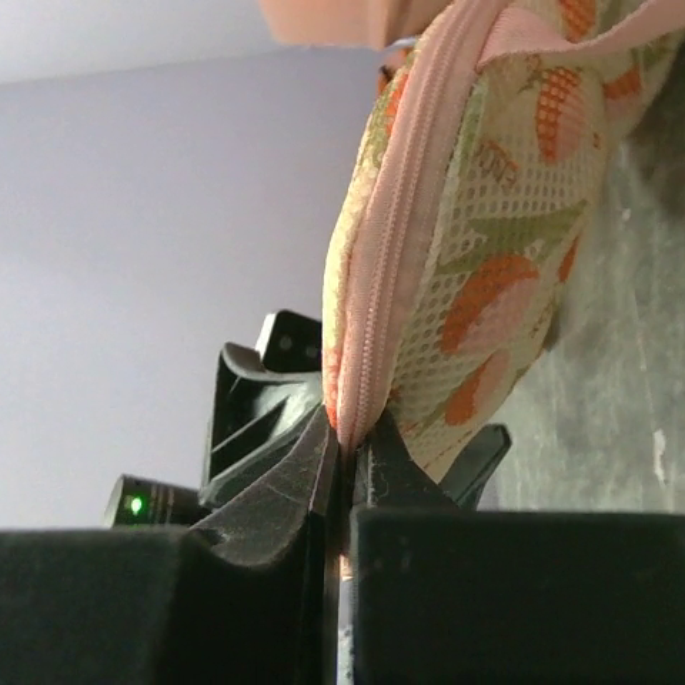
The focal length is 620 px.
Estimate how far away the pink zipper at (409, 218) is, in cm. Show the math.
Actual size: about 1.4 cm
Edge pixels: (366, 205), (434, 226)
Size in the image = sqrt((434 - 366)^2 + (226 - 205)^2) = 71 px
Depth = focal length * actual size / size in the image = 620 * 1.4 / 71 = 12.2 cm
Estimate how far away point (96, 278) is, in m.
0.886
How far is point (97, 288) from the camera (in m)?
0.885
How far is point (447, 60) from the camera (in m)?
0.118
